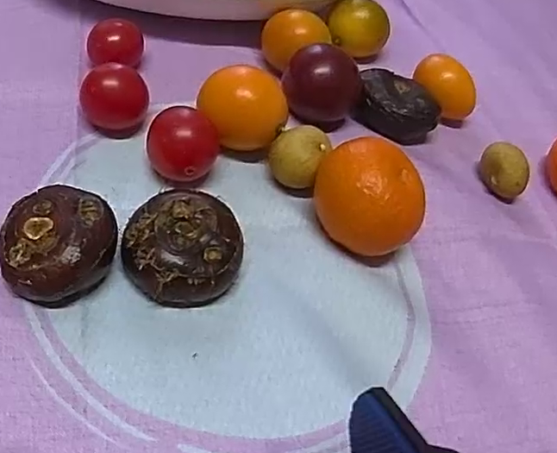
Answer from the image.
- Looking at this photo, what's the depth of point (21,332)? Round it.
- roughly 16 cm
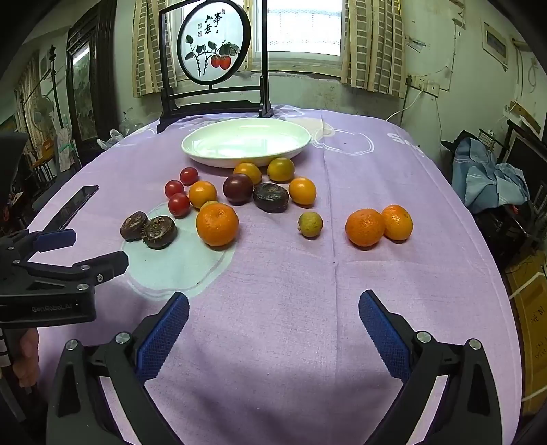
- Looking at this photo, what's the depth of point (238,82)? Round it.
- roughly 103 cm
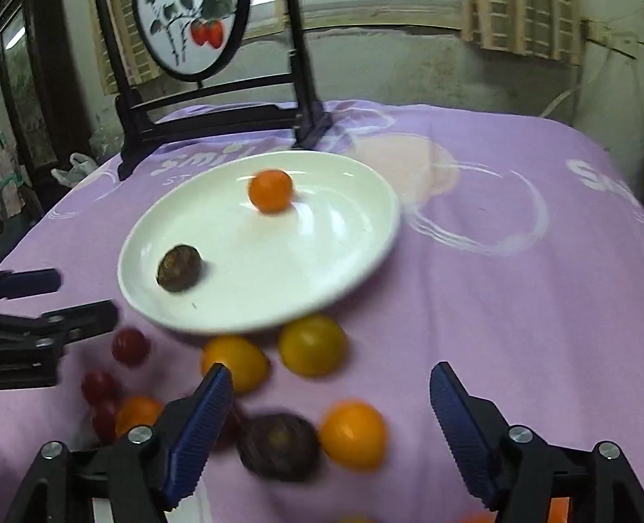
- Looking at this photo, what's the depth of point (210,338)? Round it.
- roughly 24 cm
